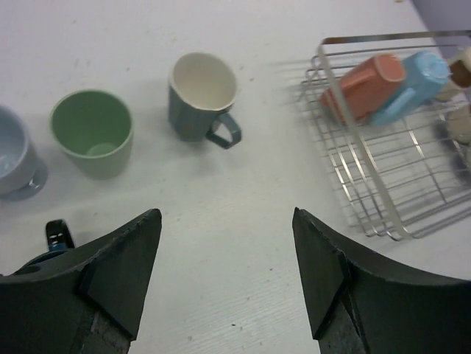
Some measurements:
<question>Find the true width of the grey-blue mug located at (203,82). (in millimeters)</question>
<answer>Maybe 76 mm.</answer>
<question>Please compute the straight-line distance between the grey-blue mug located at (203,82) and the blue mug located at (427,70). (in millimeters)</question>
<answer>Approximately 338 mm.</answer>
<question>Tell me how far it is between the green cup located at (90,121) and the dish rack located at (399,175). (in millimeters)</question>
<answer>About 511 mm.</answer>
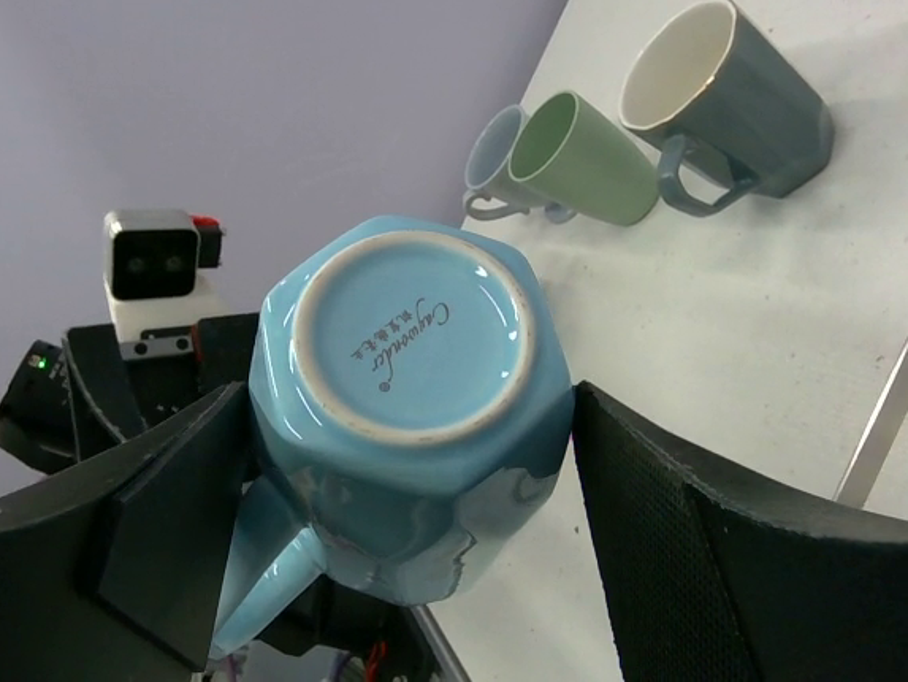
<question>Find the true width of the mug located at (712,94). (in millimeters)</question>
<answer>Maybe 83 mm.</answer>
